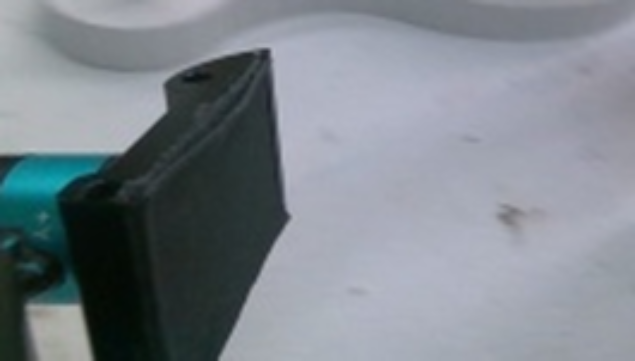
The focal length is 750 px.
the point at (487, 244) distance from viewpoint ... 19.6 centimeters.
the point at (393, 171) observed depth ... 21.1 centimeters.
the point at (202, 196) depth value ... 8.2 centimeters.
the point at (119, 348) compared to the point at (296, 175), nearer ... The point at (119, 348).
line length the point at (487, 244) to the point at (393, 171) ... 3.4 centimeters.
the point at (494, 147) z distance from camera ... 21.9 centimeters.
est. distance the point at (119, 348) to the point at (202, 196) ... 1.6 centimeters.
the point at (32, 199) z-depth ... 8.3 centimeters.
